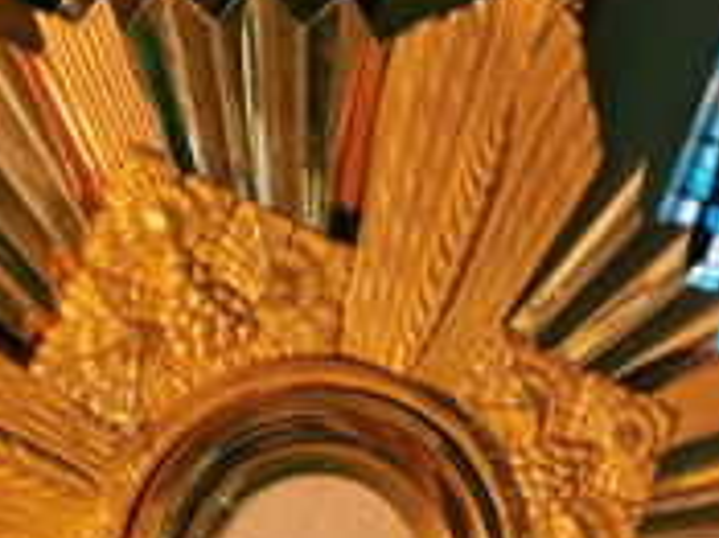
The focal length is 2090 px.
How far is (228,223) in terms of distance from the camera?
1972mm

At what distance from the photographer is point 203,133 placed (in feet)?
6.56

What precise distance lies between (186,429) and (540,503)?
39cm

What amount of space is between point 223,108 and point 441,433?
0.37 metres

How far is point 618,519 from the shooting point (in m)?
2.19

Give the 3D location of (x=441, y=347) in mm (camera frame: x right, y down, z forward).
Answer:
(81, 77, 2072)

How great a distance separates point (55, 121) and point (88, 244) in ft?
0.38

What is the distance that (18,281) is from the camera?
75.9 inches

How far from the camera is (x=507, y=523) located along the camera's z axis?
208 centimetres

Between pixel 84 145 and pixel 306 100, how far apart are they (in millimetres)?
227

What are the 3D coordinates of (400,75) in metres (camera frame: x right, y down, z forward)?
(0.04, -0.19, 2.11)

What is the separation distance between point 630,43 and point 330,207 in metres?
4.64

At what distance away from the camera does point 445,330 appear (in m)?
2.08

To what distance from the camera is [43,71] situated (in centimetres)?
196

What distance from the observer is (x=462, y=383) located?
2.08 meters

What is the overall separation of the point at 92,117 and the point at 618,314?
0.63 metres

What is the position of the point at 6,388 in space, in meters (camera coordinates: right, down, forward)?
(-0.30, 0.11, 1.90)

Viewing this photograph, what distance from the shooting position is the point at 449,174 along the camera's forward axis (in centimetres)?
213
